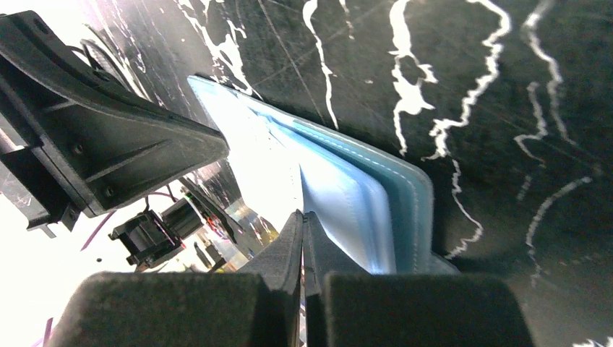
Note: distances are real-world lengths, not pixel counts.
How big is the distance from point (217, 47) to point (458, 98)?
11.1cm

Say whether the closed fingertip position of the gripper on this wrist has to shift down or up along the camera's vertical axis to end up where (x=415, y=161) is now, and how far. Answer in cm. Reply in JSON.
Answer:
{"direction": "up", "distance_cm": 2.3}

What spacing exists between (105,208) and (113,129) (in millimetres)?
45

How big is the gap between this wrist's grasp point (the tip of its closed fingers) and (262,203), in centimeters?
7.9

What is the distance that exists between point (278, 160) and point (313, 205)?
0.027m

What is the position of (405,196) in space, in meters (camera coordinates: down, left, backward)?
(0.006, -0.029, -0.091)

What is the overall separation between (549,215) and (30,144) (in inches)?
7.68

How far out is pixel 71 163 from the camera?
0.155m

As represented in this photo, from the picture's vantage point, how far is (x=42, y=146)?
14.7 centimetres

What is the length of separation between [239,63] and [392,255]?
0.099 metres

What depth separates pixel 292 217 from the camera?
13.4 centimetres

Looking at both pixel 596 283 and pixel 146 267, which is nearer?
pixel 596 283

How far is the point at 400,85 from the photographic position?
78 millimetres

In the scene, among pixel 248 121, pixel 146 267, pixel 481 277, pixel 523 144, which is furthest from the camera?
pixel 146 267

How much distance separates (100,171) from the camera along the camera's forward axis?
0.167m

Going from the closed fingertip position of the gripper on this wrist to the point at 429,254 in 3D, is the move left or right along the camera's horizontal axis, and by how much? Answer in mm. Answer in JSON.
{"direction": "right", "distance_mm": 43}

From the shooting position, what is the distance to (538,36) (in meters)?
0.051

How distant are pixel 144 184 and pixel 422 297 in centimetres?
19.2

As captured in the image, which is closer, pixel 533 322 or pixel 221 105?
pixel 533 322

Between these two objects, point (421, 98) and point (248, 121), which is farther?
point (248, 121)

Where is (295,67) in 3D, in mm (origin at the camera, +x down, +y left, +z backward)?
(-37, 4, -106)

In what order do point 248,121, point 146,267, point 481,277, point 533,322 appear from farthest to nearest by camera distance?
1. point 146,267
2. point 248,121
3. point 533,322
4. point 481,277

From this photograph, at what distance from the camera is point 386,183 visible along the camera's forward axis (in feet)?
0.312

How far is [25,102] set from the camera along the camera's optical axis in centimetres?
13.7

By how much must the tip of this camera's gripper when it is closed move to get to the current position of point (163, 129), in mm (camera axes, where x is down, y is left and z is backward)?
(-46, 80, -28)

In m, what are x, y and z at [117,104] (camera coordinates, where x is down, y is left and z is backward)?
(-0.037, 0.098, -0.161)

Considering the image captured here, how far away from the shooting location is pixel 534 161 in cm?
6.4
